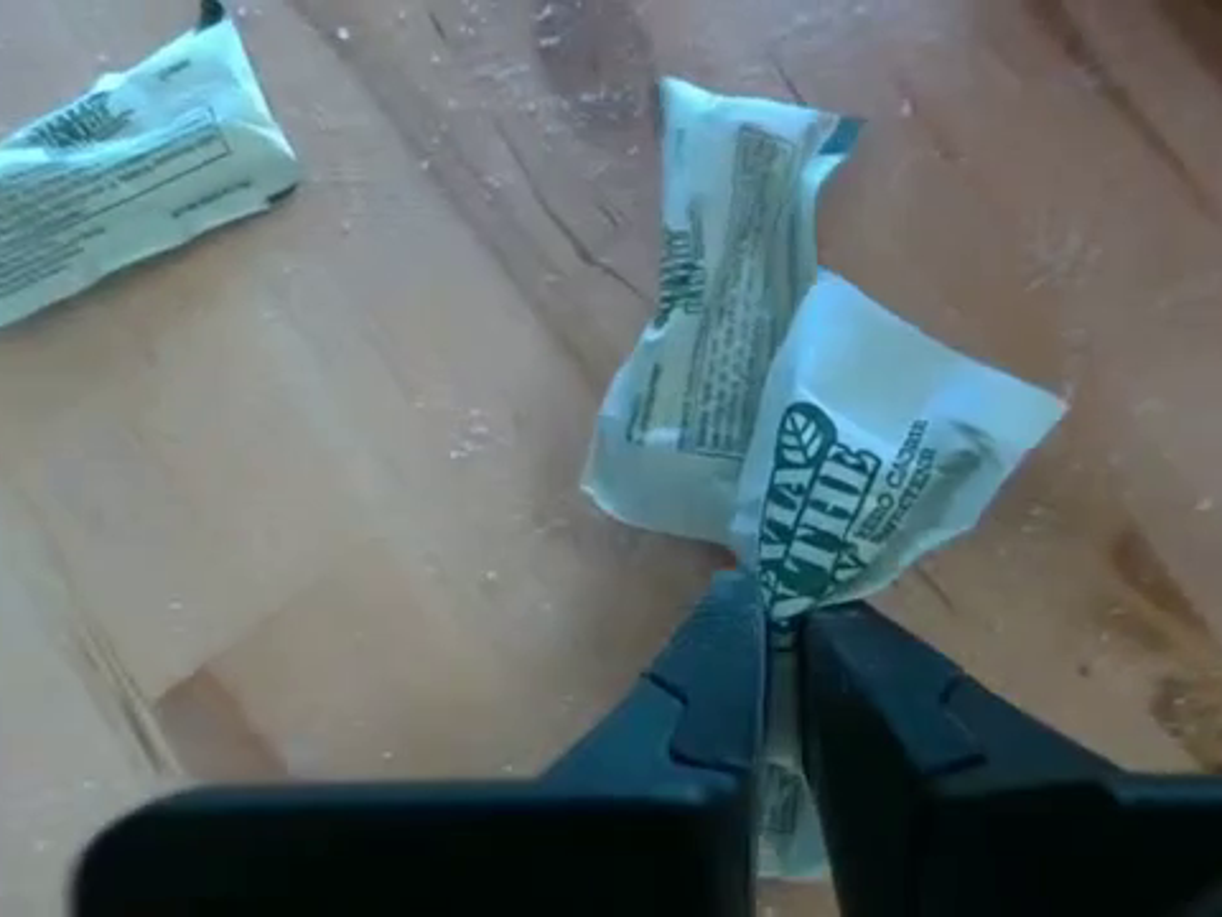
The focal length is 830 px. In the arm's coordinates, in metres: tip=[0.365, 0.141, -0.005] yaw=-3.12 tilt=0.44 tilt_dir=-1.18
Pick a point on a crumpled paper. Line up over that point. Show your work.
Crumpled paper: pixel (770, 419)
Spot straight below the gripper: (791, 594)
Error right in the picture ≈ -0.001 m
Error up in the picture ≈ 0.024 m
Picture right, in the arm's axes = (cos(yaw), sin(yaw)) = (cos(-3.12), sin(-3.12)) = (-1.000, -0.022)
Picture up, in the arm's axes = (-sin(yaw), cos(yaw)) = (0.022, -1.000)
Move = error right × picture right + error up × picture up = -0.001 × (-1.000, -0.022) + 0.024 × (0.022, -1.000) = (0.002, -0.024) m
Target = tip + move = (0.365, 0.141) + (0.002, -0.024) = (0.367, 0.117) m
Distance to move = √(0.002² + (-0.024)²) = 0.024 m
Lined up to begin with (within 0.02 m)? 0.024 ≥ 0.02, so no
